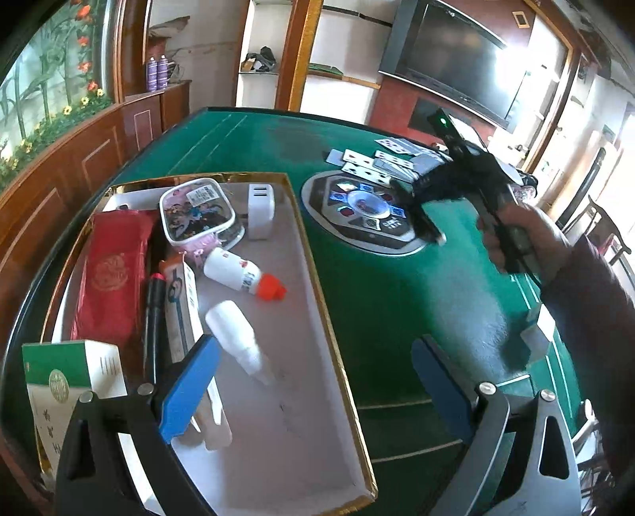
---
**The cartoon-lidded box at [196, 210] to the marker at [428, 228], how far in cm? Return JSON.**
{"answer_cm": 30.1}

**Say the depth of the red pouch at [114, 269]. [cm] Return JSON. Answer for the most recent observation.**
{"answer_cm": 15.1}

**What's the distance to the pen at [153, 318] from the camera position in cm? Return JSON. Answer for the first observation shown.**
{"answer_cm": 14.4}

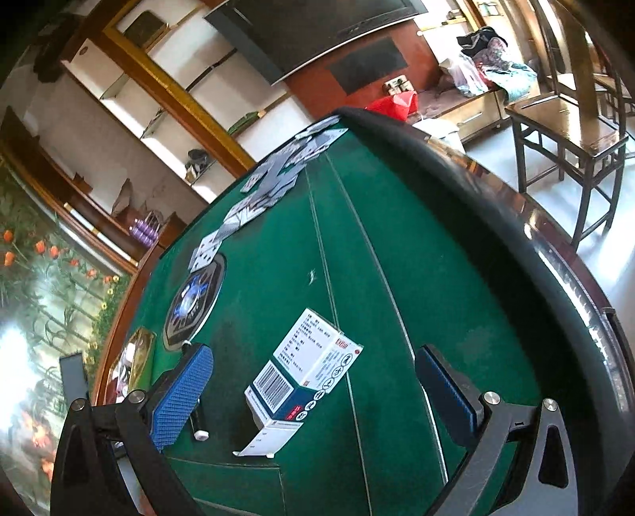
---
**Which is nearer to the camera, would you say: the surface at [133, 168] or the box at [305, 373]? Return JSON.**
{"answer": "box at [305, 373]"}

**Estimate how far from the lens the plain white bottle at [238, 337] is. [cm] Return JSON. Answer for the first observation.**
{"answer_cm": 15.4}

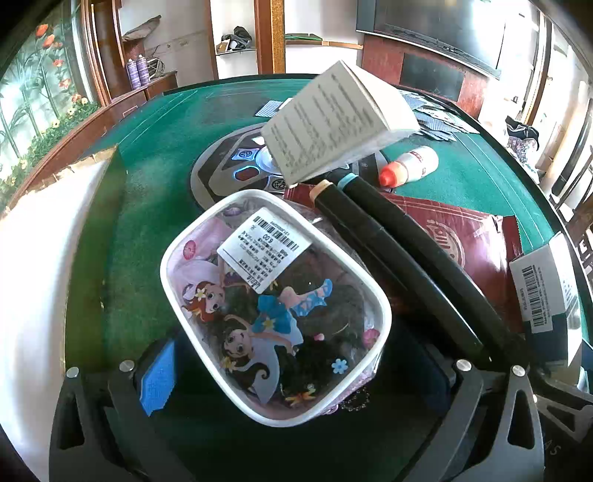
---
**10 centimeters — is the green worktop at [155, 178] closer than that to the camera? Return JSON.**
{"answer": false}

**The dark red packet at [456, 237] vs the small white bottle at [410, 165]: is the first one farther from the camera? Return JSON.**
{"answer": false}

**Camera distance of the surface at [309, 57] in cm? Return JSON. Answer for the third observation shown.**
{"answer_cm": 105.0}

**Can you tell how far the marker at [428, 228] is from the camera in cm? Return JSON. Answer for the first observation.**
{"answer_cm": 32.6}

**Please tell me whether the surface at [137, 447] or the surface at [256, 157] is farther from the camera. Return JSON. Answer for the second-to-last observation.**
{"answer": "surface at [256, 157]"}

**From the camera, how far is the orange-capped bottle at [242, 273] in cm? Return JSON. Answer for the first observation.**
{"answer_cm": 18.7}

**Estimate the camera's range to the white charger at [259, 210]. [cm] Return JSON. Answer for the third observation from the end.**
{"answer_cm": 21.6}

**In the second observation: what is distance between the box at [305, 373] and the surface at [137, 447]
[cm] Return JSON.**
{"answer_cm": 10.4}

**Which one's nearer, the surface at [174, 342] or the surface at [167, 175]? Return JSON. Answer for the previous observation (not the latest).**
{"answer": "surface at [174, 342]"}

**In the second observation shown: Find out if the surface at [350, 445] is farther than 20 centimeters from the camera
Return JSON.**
{"answer": false}

